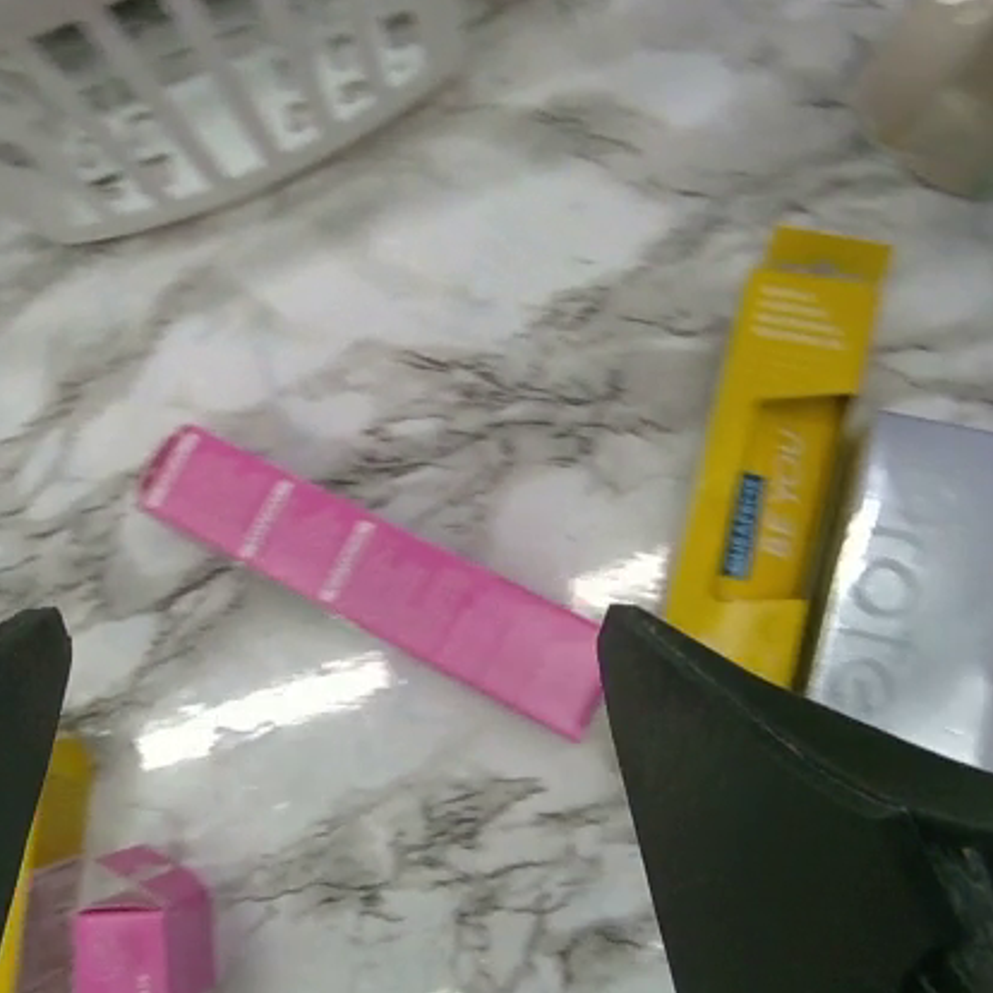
Would the centre of the photo get closer to the long silver-grey toothpaste carton seen at x=939, y=504 if the long silver-grey toothpaste carton seen at x=939, y=504 were nudged slightly leftward? -> Yes.
Would someone who claims the pink carton seen at x=145, y=941 lies right of the image centre be mistaken? -> Yes.
